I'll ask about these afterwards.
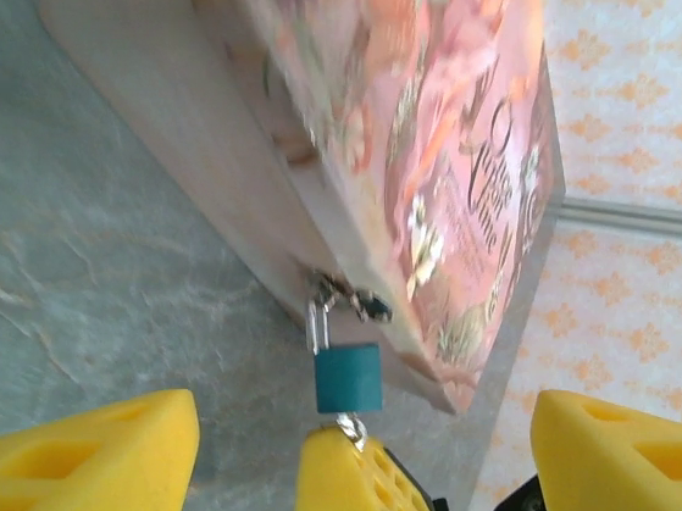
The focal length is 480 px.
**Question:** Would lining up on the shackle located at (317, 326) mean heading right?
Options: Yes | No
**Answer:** No

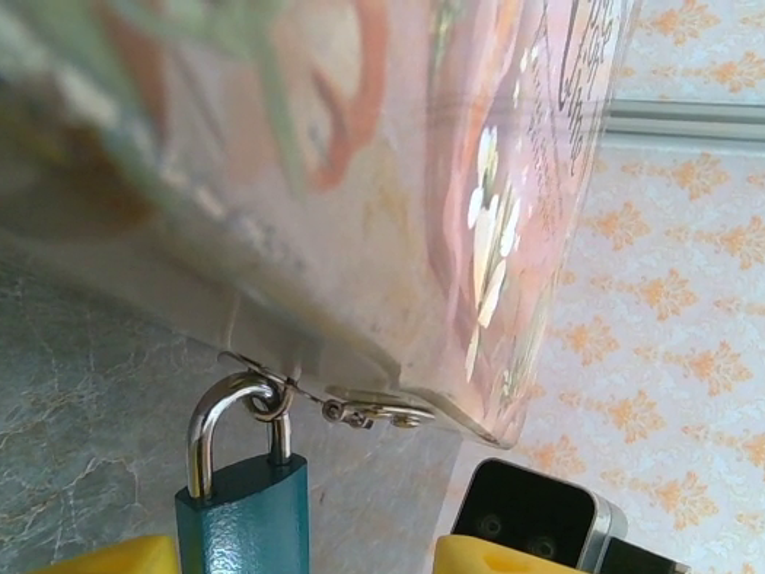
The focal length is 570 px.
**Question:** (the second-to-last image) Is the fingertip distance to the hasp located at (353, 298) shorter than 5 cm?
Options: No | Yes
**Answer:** No

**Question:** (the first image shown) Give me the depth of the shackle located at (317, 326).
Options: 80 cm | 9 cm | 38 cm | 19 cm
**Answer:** 19 cm

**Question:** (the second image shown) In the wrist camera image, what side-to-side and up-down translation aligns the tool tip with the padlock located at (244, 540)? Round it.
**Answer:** 1 cm to the left; 0 cm up.

